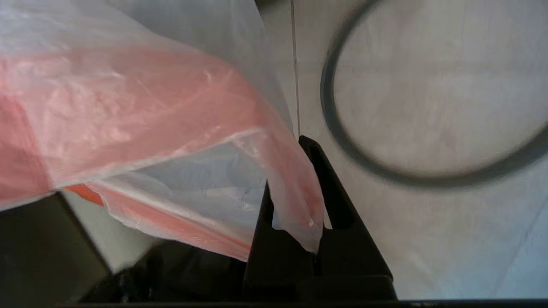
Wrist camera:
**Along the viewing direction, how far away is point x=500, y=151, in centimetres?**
approx. 30.1 centimetres

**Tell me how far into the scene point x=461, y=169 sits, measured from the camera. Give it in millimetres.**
approx. 328 millimetres

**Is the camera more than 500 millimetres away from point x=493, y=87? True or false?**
false

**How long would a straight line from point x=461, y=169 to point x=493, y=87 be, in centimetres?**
approx. 10.4 centimetres

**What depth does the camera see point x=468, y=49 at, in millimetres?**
approx. 259 millimetres

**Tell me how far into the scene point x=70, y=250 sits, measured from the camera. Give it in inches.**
approx. 34.1 inches

